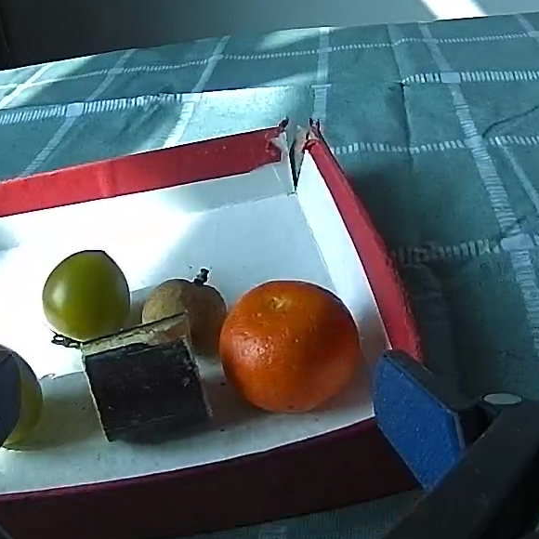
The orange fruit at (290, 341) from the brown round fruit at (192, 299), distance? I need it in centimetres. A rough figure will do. 5cm.
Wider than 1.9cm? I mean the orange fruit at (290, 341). Yes.
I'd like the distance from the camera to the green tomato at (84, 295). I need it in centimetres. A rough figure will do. 26cm.
